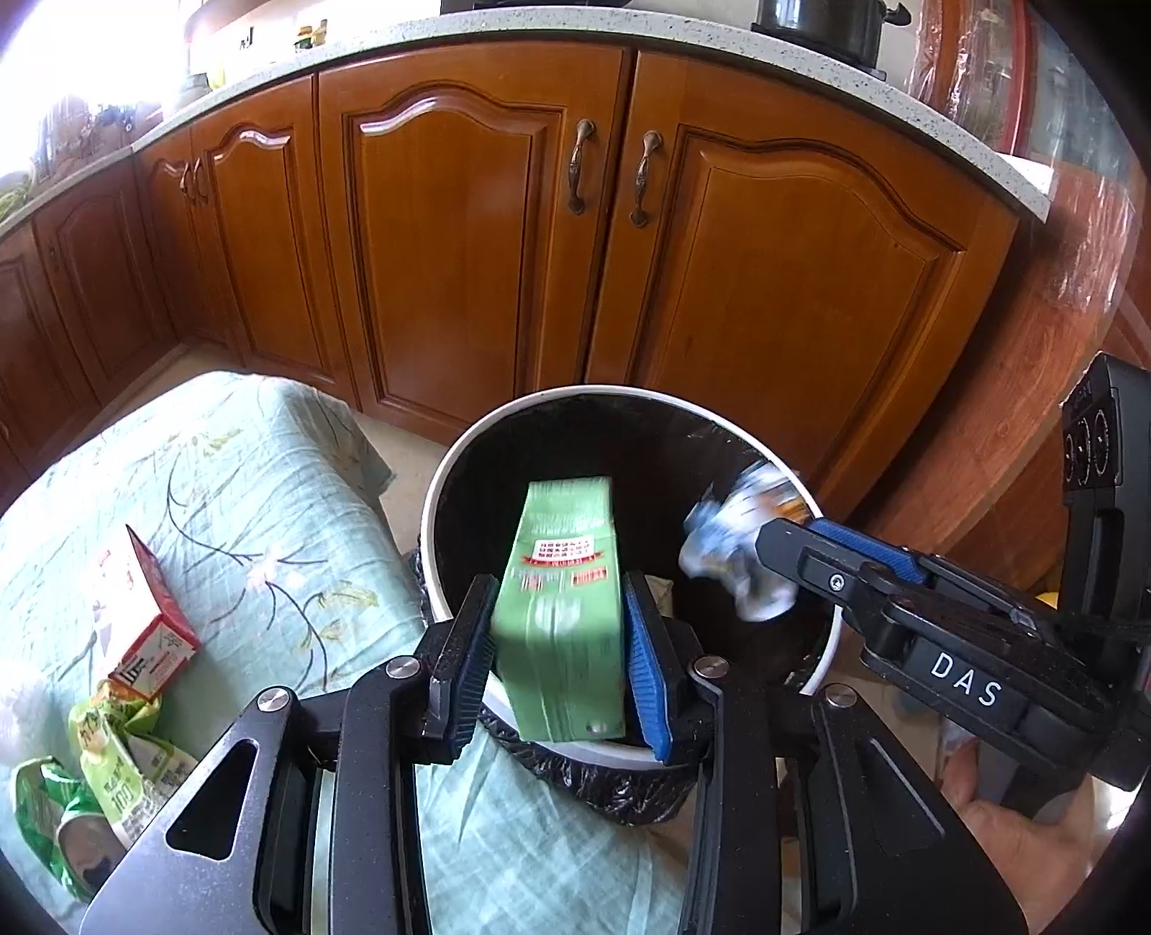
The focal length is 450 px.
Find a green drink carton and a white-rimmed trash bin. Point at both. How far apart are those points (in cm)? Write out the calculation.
Green drink carton: pixel (569, 533), depth ≈ 13.1 cm
White-rimmed trash bin: pixel (434, 504), depth ≈ 17.9 cm
Difference in the image plane ≈ 5.4 cm
Depth difference = 17.9 - 13.1 = 4.8 cm
Distance = √(difference in the image plane² + depth difference²) = √(5.4² + 4.8²) = 7.2 cm
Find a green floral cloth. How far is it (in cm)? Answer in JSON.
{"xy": [252, 504], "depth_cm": 20.4}
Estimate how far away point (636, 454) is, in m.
0.276
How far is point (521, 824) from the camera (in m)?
0.125
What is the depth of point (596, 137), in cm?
36.4
